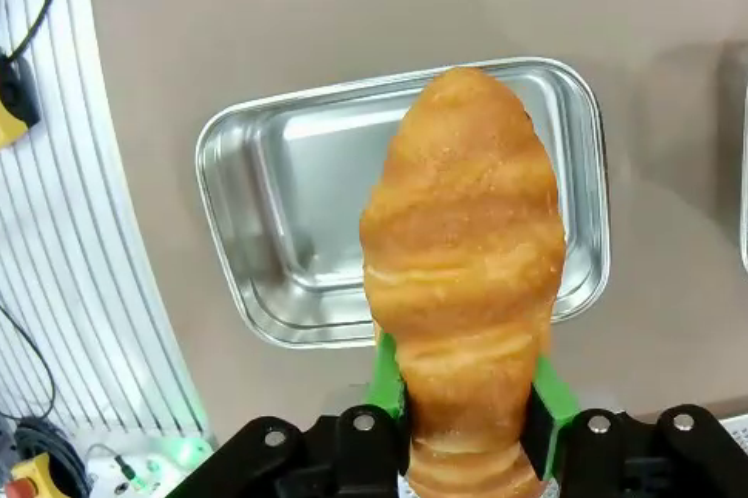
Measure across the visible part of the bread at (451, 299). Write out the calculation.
True size ≈ 4.1 cm
Opposite edges: (369, 299), (554, 299)
Apparent size = 554 − 369 = 185 px
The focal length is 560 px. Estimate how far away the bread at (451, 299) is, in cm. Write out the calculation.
Distance from the camera = focal length × true size / apparent size = 560 × 4.1 / 185 = 12.4 cm
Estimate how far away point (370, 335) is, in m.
0.27
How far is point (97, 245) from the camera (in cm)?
47.5
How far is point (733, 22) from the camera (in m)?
0.27
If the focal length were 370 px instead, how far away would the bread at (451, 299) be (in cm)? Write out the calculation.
Distance from the camera = focal length × true size / apparent size = 370 × 4.1 / 185 = 8.2 cm
